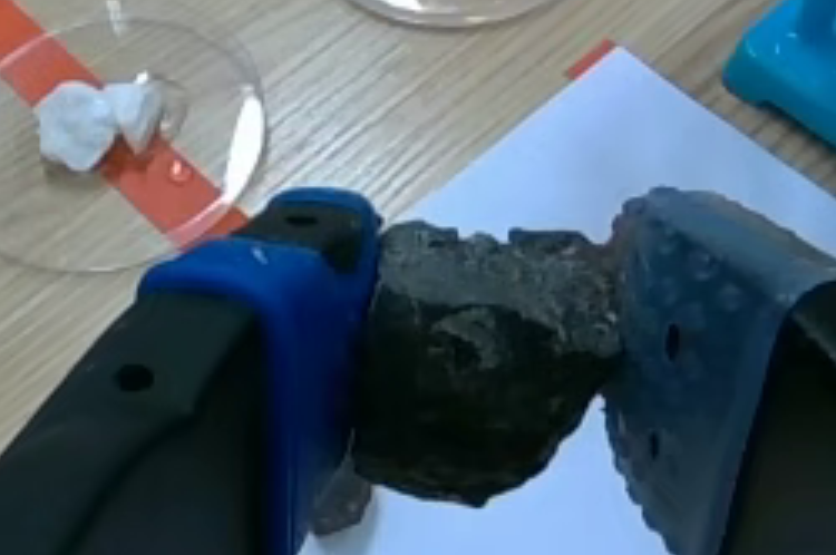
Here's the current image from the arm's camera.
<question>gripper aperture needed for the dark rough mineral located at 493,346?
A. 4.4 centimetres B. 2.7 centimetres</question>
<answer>B.</answer>
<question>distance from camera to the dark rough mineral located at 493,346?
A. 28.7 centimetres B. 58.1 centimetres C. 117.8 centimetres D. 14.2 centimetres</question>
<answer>D.</answer>
